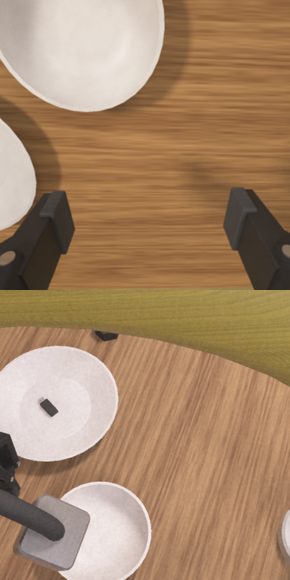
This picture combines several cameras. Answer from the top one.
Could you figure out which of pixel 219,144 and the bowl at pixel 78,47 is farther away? pixel 219,144
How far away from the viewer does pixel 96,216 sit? 10.2 in
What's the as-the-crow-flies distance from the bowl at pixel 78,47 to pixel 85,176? 5.0 in
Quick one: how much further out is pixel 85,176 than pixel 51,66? 2.3 in
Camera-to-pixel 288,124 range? 8.1 in
